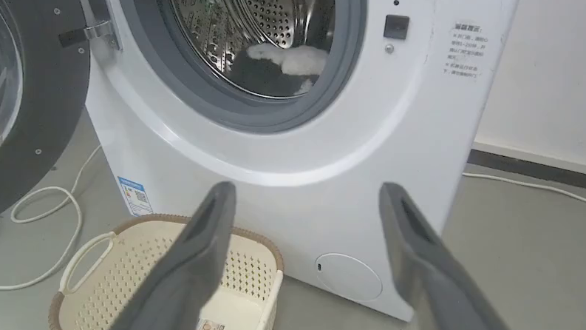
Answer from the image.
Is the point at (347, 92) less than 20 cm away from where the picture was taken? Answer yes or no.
no
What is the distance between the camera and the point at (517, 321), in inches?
23.7 in
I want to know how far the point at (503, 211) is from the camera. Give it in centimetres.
81.5 cm
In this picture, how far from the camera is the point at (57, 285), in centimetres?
68.2 cm
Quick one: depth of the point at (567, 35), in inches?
28.4 in
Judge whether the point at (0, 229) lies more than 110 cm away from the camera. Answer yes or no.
no
